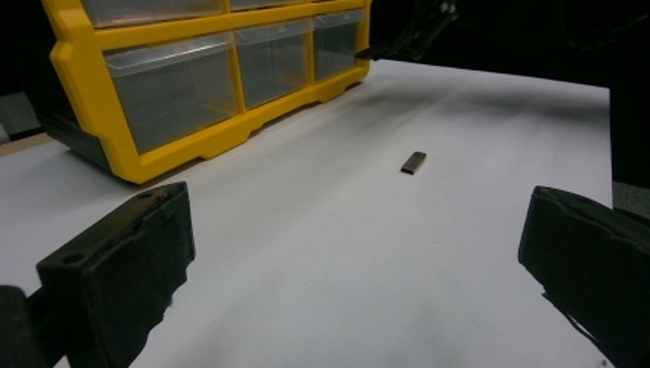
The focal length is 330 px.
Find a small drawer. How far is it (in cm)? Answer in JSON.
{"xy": [172, 78], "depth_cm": 27.5}
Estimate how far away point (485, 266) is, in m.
0.200
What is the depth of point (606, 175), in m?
0.283
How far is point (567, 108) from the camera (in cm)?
42.2
